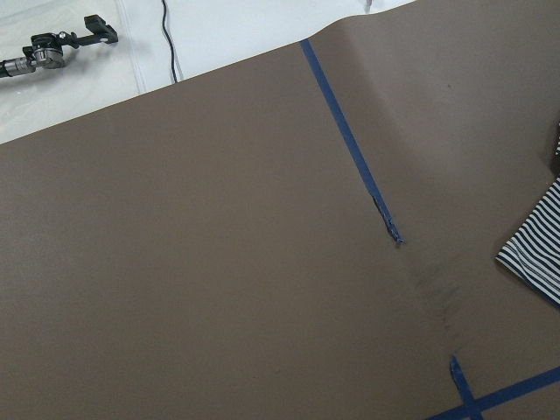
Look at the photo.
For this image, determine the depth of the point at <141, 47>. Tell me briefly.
Estimated at 59.7 centimeters.
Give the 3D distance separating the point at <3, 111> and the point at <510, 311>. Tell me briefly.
Estimated: 68.2 centimeters.
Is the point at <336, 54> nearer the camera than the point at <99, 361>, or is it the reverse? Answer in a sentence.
The point at <99, 361> is closer to the camera.
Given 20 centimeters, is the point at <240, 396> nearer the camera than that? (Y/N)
N
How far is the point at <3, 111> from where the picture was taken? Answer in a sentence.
Its depth is about 58.3 centimeters.
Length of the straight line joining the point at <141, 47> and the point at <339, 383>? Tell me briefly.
Estimated: 52.6 centimeters.
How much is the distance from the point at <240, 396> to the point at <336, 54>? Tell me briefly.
Looks like 36.3 centimeters.
